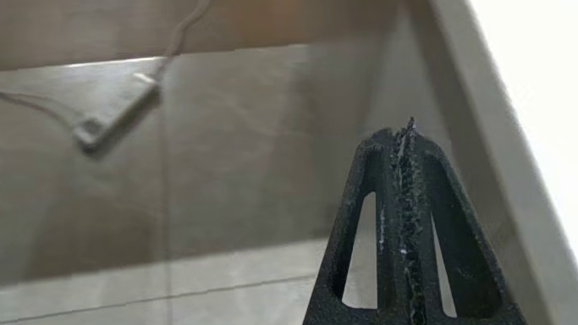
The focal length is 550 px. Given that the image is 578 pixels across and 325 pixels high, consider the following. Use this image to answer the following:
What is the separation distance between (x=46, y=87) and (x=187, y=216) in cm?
48.7

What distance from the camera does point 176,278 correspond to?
108.5 cm

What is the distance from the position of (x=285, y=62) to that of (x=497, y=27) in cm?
110.1

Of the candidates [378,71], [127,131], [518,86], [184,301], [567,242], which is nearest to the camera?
[567,242]

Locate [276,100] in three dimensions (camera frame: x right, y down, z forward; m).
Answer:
(-0.027, -0.147, 1.308)

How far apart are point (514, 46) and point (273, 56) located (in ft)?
3.707

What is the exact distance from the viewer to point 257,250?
3.637 feet

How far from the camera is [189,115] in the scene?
1.288 m

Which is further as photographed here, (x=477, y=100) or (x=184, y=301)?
(x=184, y=301)

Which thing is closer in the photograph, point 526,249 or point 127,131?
point 526,249

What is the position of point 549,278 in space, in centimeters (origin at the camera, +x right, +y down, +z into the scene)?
(11.7, 5.2, 23.3)

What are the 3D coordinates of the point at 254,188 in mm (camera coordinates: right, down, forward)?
(-71, 55, 1184)

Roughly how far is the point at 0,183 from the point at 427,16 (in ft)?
3.499

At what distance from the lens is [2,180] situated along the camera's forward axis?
3.944ft

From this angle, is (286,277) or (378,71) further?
(286,277)

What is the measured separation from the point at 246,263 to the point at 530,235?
888 mm

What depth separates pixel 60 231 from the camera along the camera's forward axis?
3.742 ft

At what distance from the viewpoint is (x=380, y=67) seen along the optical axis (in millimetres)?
569

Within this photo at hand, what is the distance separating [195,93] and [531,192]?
1141 mm

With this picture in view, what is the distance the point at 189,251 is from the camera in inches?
43.85

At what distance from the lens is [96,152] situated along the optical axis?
4.056 ft

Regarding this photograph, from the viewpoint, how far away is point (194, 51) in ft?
4.566

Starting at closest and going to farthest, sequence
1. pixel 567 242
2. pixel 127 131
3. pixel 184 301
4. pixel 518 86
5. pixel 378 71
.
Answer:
pixel 567 242 → pixel 518 86 → pixel 378 71 → pixel 184 301 → pixel 127 131
